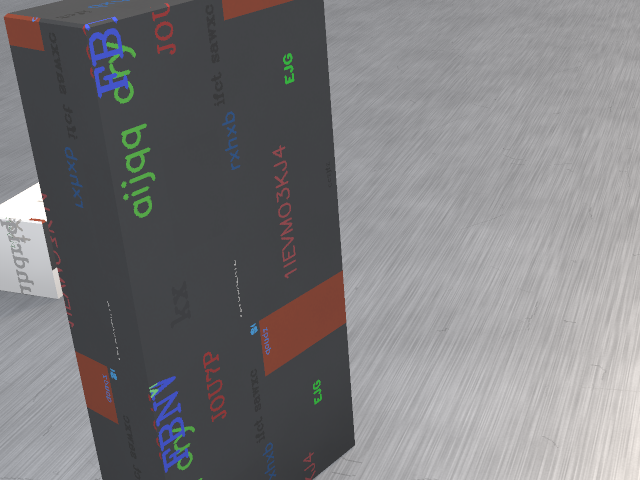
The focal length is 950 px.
Question: Depth of the point at column 625, row 79 from the viewer in cm?
Answer: Its depth is about 75.2 centimeters.

Question: What's the depth of the point at column 37, row 143 in this frame in cm?
Answer: Approximately 25.6 centimeters.

Question: Estimate, in the real 3D scene, the distance from the point at column 221, row 297 to the point at column 241, row 248. Answer in cm.
Answer: It's about 1.6 centimeters.

Question: More than 25 centimeters between the camera and the point at column 558, row 373? (Y/N)
Answer: Y.

